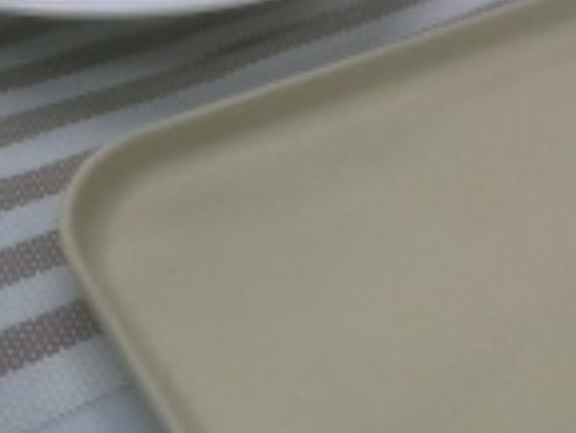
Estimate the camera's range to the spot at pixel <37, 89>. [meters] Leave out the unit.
0.245
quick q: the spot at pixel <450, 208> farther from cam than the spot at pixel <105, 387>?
Yes
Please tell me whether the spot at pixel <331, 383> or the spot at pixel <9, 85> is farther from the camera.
spot at pixel <9, 85>
